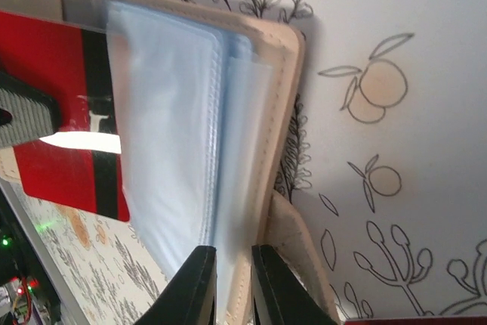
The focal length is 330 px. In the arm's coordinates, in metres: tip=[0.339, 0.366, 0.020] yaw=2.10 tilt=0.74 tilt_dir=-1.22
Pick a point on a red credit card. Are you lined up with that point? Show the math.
Red credit card: pixel (50, 53)
Spot straight below the gripper: (245, 256)
Offset right in the picture ≈ -0.075 m
Offset up in the picture ≈ 0.059 m
Picture right, in the arm's axes = (cos(yaw), sin(yaw)) = (cos(2.10), sin(2.10)) = (-0.505, 0.863)
Picture up, in the arm's axes = (-sin(yaw), cos(yaw)) = (-0.863, -0.505)
Move = offset right × picture right + offset up × picture up = -0.075 × (-0.505, 0.863) + 0.059 × (-0.863, -0.505) = (-0.013, -0.095) m
Target = tip + move = (0.339, 0.366) + (-0.013, -0.095) = (0.326, 0.271) m
Distance to move = √((-0.013)² + (-0.095)²) = 0.096 m
Lined up (within 0.02 m)? 0.096 ≥ 0.02, so no
